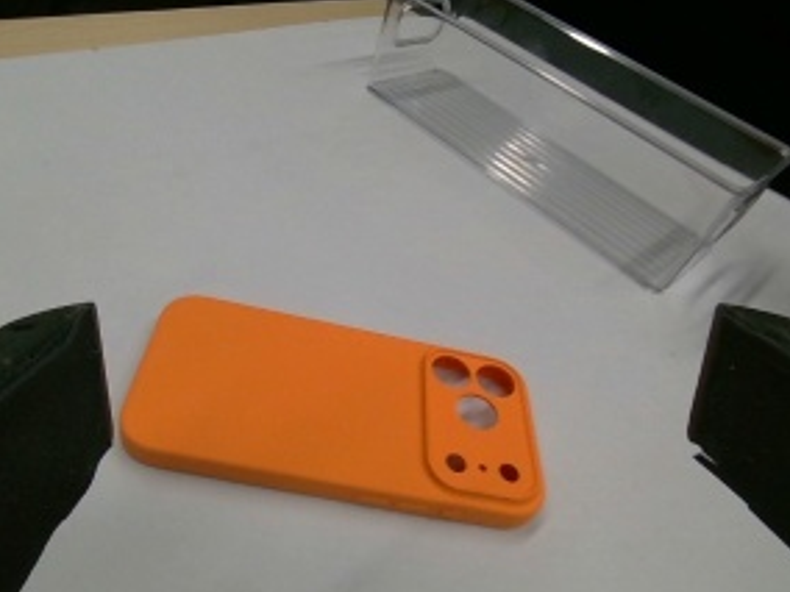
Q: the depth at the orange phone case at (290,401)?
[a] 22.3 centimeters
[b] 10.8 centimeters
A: [a]
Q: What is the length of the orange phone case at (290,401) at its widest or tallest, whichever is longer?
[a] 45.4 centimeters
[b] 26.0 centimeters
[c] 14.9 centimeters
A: [c]
